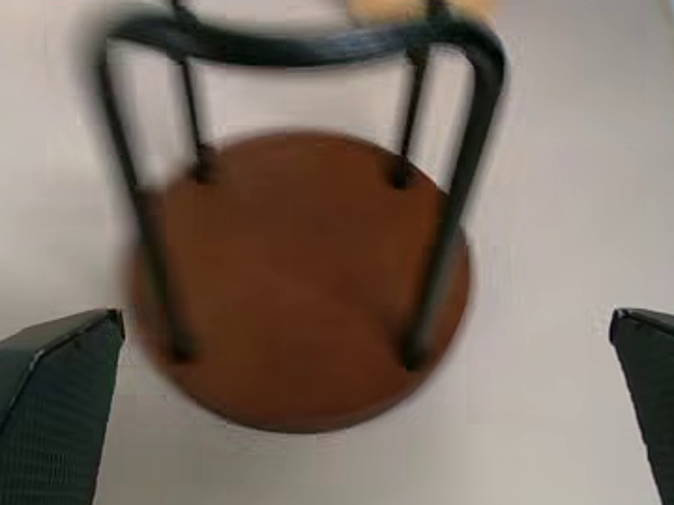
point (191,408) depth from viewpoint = 0.195 metres.
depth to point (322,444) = 0.193 metres.
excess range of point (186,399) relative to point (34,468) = 0.127 metres.
